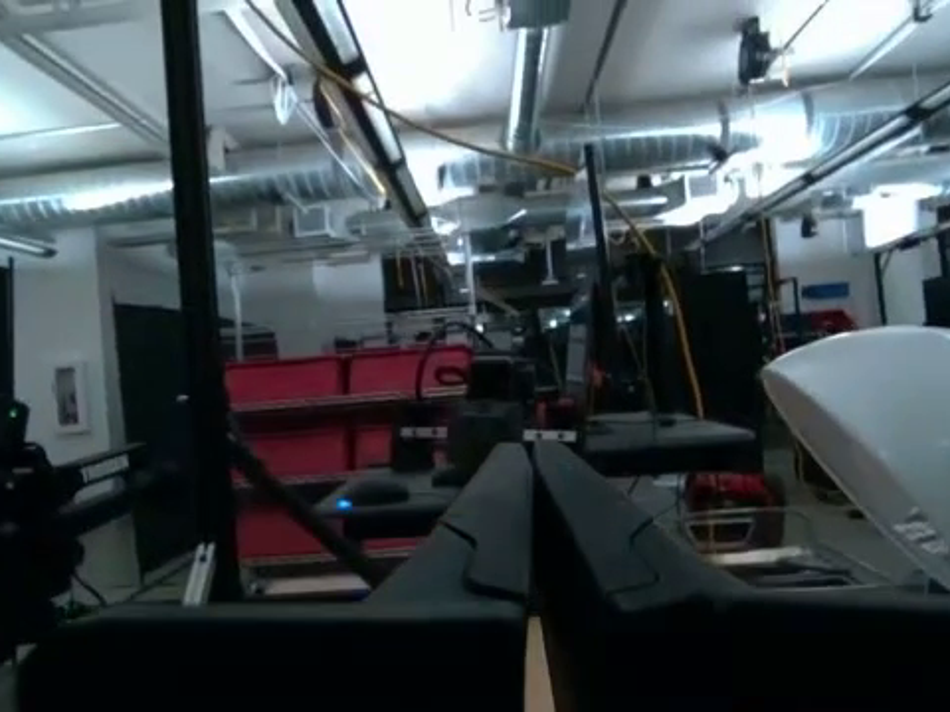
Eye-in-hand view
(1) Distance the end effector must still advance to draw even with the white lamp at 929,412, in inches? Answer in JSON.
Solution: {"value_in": 5.5}
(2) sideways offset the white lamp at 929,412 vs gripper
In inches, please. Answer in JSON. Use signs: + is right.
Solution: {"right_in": 7.2}
